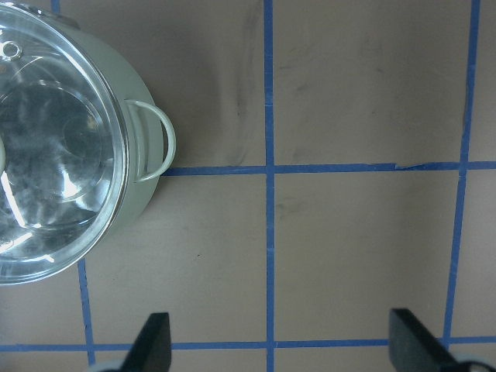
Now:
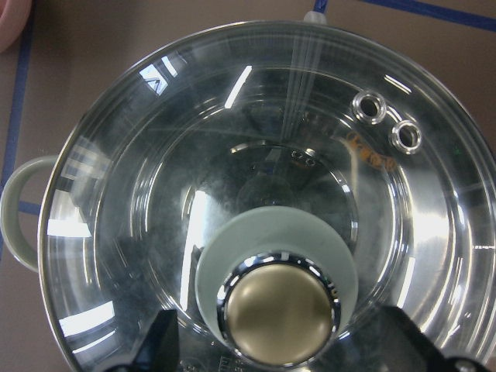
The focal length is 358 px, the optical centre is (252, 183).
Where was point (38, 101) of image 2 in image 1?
out of view
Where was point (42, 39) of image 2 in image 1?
out of view
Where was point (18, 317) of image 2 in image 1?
out of view
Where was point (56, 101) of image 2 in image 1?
out of view
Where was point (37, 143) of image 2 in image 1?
out of view
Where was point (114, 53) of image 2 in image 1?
out of view
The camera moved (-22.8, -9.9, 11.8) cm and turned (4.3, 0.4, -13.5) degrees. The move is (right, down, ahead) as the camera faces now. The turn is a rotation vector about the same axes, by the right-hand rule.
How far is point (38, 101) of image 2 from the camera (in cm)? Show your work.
Same point in image 1: out of view, so can't triangulate
Depth by eye ~ 30.9 cm
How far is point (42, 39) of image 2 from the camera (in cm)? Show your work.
Same point in image 1: out of view, so can't triangulate
Depth by eye ~ 30.3 cm
